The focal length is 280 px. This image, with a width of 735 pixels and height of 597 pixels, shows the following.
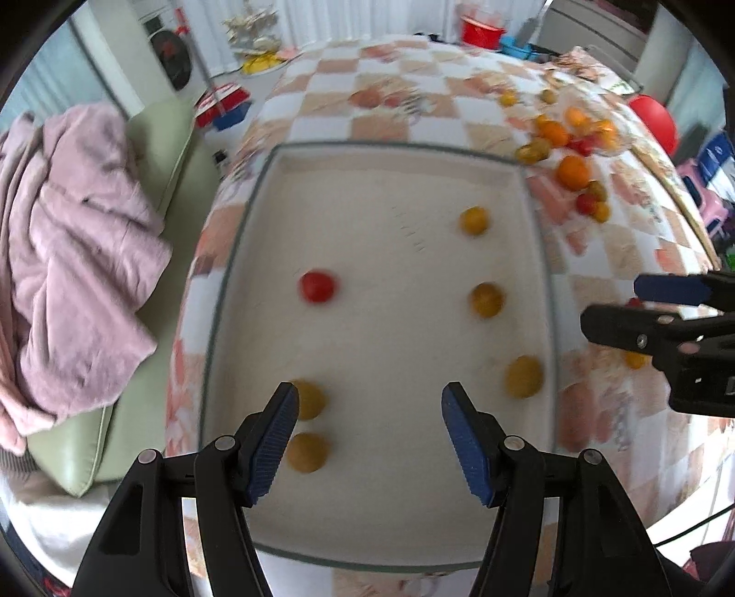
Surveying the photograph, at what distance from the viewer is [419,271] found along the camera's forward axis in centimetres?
19.3

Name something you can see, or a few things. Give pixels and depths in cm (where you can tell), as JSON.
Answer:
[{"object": "pink blanket", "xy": [69, 239]}, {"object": "red tub", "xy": [482, 30]}, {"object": "white tray", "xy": [395, 183], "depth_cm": 21.9}, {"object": "green sofa", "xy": [156, 152], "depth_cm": 43.0}, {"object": "red tomato", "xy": [317, 286], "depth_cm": 17.3}]

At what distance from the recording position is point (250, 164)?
234 mm

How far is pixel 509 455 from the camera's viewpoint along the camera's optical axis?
0.066 m

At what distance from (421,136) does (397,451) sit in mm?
282

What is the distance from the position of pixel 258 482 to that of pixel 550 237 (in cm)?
26.0

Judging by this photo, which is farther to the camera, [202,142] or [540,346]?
[202,142]

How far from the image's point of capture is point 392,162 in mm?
212

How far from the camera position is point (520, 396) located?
0.497ft

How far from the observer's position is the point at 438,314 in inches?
7.23

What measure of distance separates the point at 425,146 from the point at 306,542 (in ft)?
0.998

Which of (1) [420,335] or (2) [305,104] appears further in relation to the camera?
(2) [305,104]

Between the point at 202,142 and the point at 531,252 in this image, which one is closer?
the point at 531,252

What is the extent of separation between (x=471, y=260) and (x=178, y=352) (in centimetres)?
23.2

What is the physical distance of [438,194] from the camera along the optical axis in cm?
21.4

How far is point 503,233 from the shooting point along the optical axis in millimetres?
202

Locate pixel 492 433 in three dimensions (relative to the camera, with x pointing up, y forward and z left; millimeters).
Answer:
(-37, 77, -38)

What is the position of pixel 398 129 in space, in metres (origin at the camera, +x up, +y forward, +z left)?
(0.193, 0.252, -0.029)
